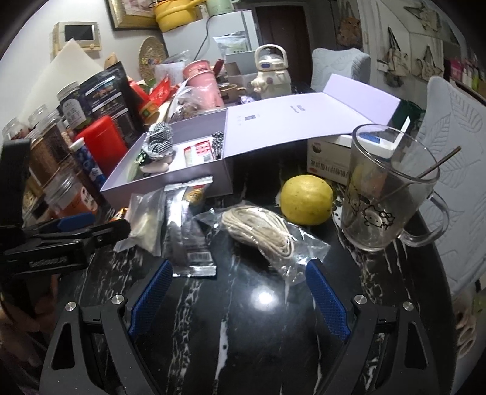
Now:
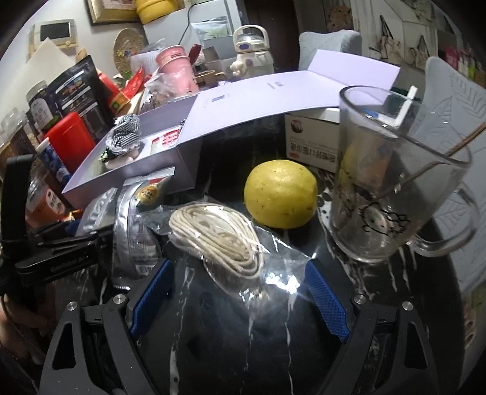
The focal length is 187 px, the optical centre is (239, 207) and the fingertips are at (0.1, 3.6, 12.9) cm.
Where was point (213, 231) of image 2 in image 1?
[258, 226]
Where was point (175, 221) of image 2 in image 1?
[228, 219]
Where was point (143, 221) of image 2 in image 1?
[193, 218]
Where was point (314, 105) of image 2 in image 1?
[331, 132]
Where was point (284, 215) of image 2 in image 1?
[311, 214]
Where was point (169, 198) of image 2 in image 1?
[210, 200]
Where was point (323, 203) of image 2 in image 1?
[335, 208]
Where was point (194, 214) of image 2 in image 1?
[240, 214]
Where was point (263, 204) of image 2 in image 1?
[296, 206]
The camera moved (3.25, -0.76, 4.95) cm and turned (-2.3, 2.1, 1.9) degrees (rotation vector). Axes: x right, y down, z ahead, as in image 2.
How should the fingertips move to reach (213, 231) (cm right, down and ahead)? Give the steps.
Match in image 1: (258, 226)
Lens distortion: small
Corrected for the turn = (258, 226) rotated by (2.3, -2.1, -1.9) degrees = (252, 218)
Disparity in x = 252 − 213 = 39 px
Pixels from centre = 252 − 239 = 13 px
Depth = (focal length × move right − pixels from centre × move ahead) ÷ disparity = (187 × 3.25 − 13 × 4.95) ÷ 39 = (607.75 − 64.35) ÷ 39 = 543.4 ÷ 39 = 13.9 cm
Right of the camera = (x − centre x) × depth ÷ focal length = (213 − 239) × 13.9 ÷ 187 = -1.9 cm
Down from the camera = (y − centre y) × depth ÷ focal length = (231 − 207) × 13.9 ÷ 187 = 1.8 cm
Offset = (right, down, depth) − fingertips = (-1.9, 1.8, 13.9) − (0.1, 3.6, 12.9) = (-2.0, -1.8, 1.0) cm
Is that point where the fingertips would close? maybe
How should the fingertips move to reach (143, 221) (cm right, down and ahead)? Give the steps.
Match in image 1: (193, 218)
Lens distortion: too large to triangulate
Depth by eye ≈ 14.2 cm
Right of the camera ≈ -8.0 cm
Down from the camera ≈ 1.2 cm
Offset = (right, down, depth) − fingertips = (-8.0, 1.2, 14.2) − (0.1, 3.6, 12.9) = (-8.1, -2.4, 1.3) cm
Is that point where the fingertips would close? no
